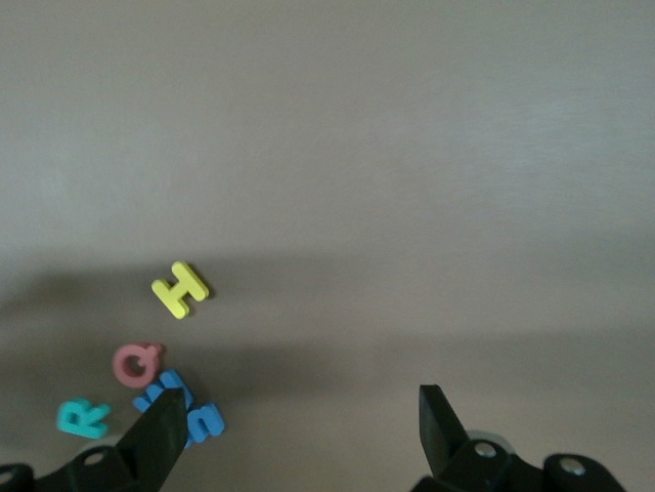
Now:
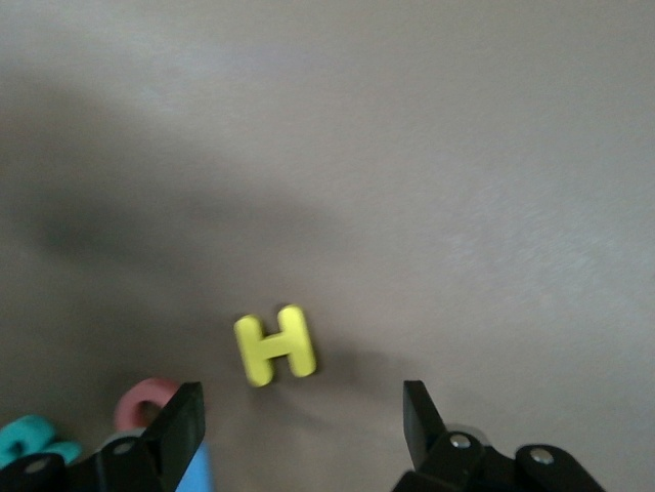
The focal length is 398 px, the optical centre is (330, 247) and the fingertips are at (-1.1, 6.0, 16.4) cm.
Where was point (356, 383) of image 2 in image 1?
[248, 293]
